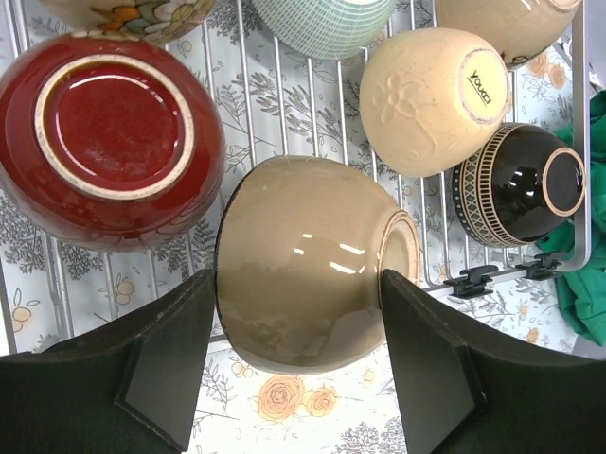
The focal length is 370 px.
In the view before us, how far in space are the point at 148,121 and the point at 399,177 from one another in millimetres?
242

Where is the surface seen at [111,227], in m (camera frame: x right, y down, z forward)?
(-0.087, -0.002, 0.167)

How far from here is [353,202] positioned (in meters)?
0.15

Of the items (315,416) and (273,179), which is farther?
(315,416)

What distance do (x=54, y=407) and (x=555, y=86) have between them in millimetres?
541

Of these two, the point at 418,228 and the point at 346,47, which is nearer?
the point at 346,47

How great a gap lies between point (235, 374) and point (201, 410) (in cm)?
3.6

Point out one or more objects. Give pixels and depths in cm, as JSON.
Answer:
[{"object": "beige bowl", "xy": [431, 99], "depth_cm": 23.8}, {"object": "dark brown bowl", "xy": [516, 184], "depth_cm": 28.1}, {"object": "mint bowl", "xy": [322, 21], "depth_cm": 22.9}, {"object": "red bowl", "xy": [108, 141], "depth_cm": 15.1}, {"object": "glossy tan bowl", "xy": [303, 246], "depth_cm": 13.7}]

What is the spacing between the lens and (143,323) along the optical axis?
0.09m

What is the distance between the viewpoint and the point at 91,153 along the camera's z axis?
0.15 m

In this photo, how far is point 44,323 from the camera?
0.24 m

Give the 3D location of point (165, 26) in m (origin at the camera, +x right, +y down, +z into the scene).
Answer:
(-0.075, -0.110, 0.199)

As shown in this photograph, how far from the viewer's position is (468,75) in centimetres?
23.4

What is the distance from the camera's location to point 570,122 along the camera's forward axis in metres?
0.45

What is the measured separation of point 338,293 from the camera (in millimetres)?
137

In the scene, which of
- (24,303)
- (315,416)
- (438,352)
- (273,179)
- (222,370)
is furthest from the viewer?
(315,416)

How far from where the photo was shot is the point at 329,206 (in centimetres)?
14.3

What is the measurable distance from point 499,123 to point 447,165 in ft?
0.14
